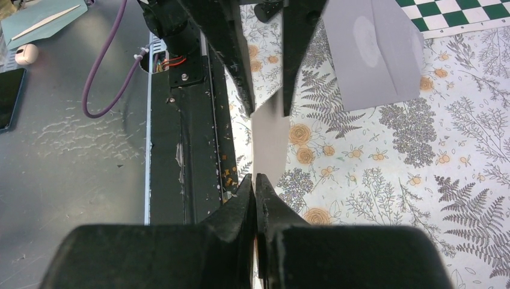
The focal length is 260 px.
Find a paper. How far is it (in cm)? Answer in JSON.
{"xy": [374, 36], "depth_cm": 46.5}
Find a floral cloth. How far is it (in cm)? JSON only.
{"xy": [399, 164], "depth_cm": 40.3}
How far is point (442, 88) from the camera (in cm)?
44.5
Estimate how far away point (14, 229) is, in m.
0.445
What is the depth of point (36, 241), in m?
0.431
